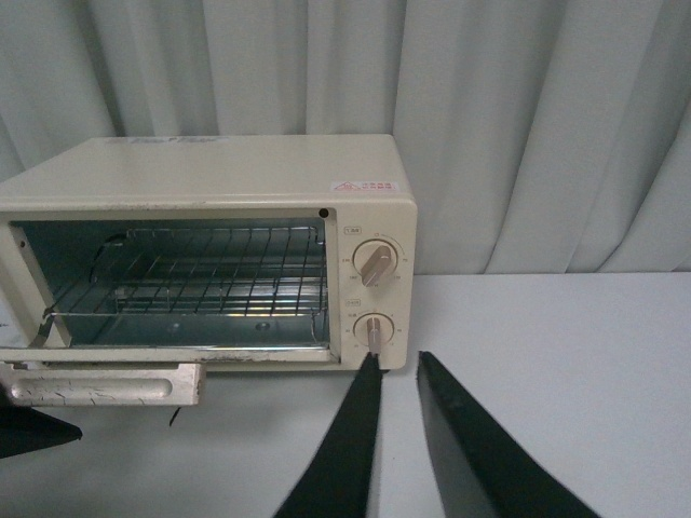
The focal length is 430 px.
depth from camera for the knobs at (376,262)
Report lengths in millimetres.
347 mm.
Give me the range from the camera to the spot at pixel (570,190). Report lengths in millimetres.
520 mm.
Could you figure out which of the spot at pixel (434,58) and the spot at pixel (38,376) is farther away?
The spot at pixel (434,58).
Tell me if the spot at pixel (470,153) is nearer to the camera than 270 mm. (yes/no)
No.
